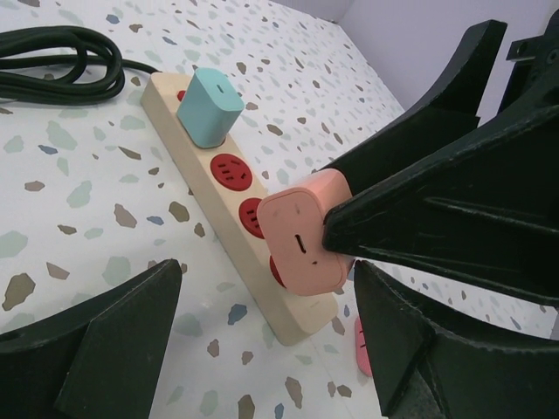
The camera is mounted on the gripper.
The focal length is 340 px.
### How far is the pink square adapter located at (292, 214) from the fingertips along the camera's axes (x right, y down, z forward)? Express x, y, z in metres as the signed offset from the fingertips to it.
(0.011, -0.024, -0.022)

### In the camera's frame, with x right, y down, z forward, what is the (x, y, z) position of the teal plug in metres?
(-0.053, -0.075, 0.242)

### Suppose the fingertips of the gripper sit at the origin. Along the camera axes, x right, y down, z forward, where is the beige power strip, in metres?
(0.015, 0.049, 0.087)

